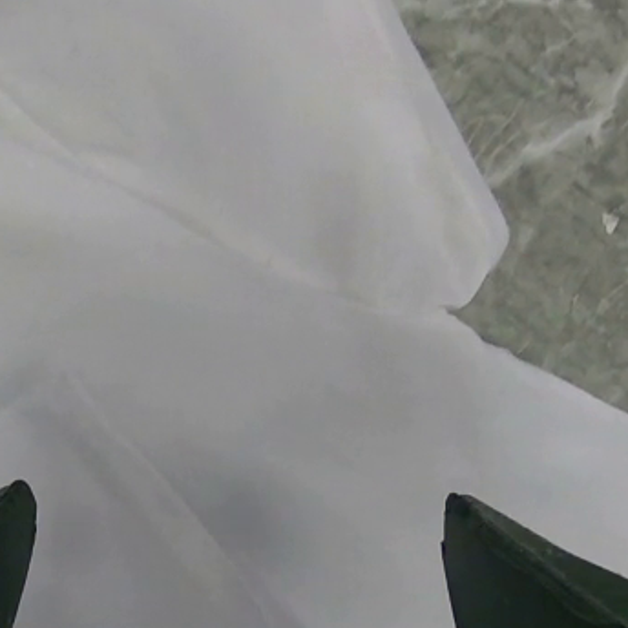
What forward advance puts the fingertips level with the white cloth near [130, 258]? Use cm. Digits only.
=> 10.8
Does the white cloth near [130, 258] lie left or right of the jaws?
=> left
